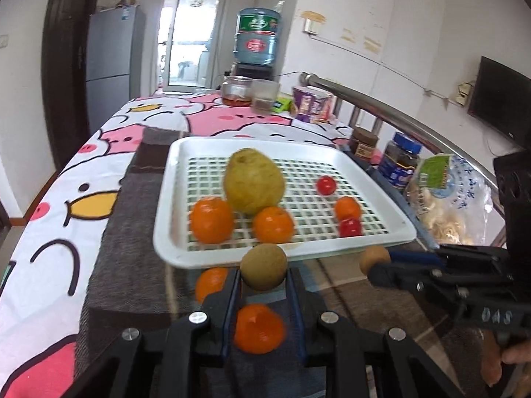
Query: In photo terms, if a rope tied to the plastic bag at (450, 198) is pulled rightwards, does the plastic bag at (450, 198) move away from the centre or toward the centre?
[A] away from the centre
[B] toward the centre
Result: A
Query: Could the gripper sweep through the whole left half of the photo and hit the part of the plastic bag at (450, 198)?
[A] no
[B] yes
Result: A
